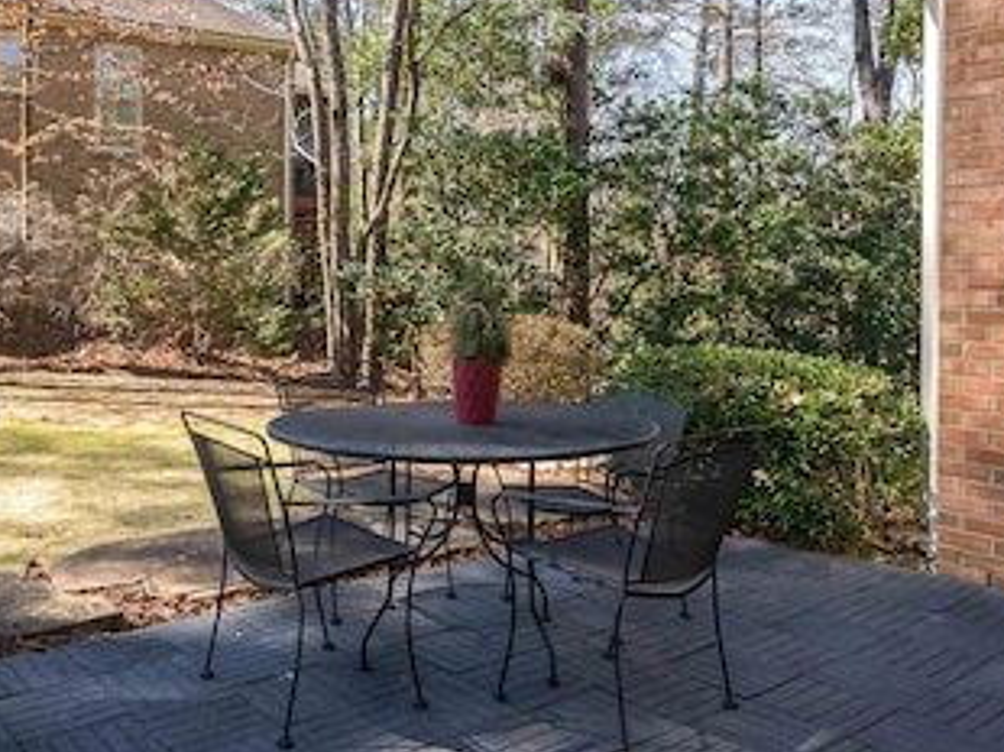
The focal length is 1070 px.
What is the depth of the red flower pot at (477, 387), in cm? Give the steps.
Edges: (477, 357), (477, 426)
True size ≈ 26.0 cm
Size in pixels = 426 - 357 = 69 px
Distance = focal length × true size / size in pixels = 1070 × 26.0 / 69 = 403.2 cm
